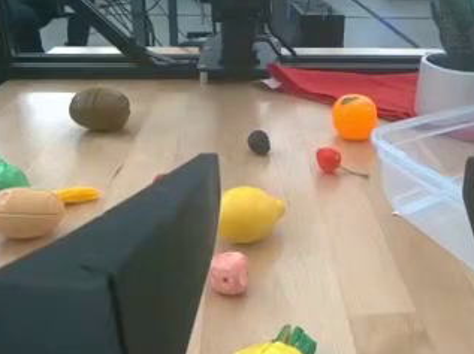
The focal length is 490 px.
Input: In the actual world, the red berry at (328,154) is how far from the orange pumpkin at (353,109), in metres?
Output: Estimated: 0.084 metres.
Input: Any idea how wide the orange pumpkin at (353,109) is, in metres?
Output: I'd estimate 0.051 metres.
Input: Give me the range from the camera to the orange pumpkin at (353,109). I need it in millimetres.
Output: I'd estimate 551 millimetres.
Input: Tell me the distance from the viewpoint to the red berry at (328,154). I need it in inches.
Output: Around 19.2 inches.
